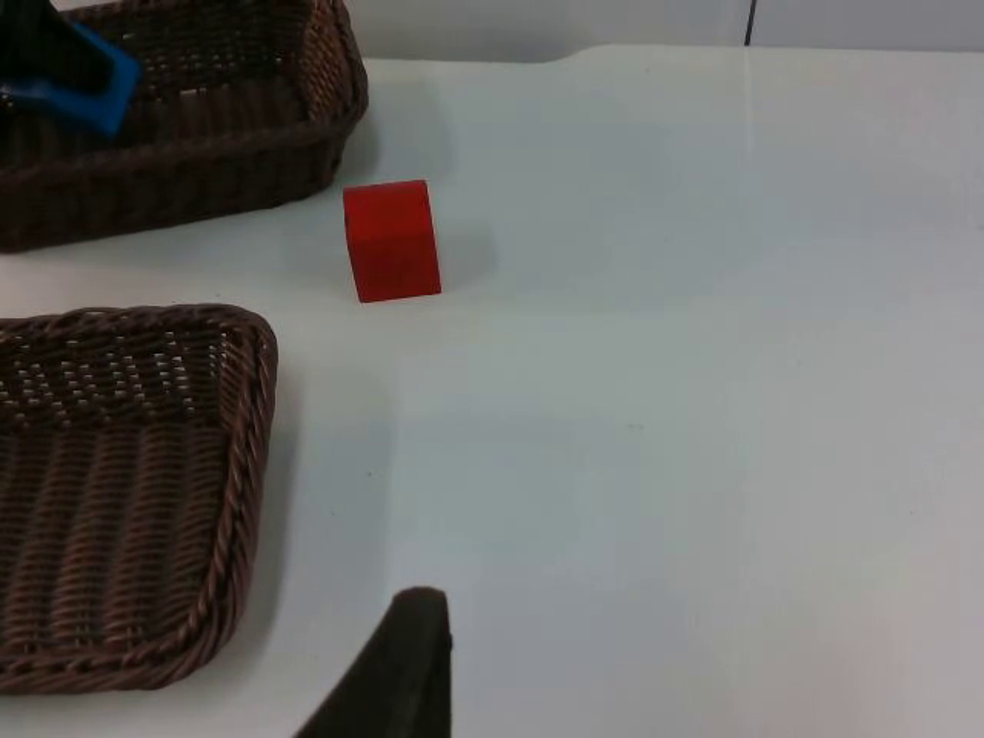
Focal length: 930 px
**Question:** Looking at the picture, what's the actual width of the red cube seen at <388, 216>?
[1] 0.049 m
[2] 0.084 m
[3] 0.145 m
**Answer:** [1] 0.049 m

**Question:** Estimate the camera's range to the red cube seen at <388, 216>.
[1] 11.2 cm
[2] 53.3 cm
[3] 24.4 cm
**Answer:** [2] 53.3 cm

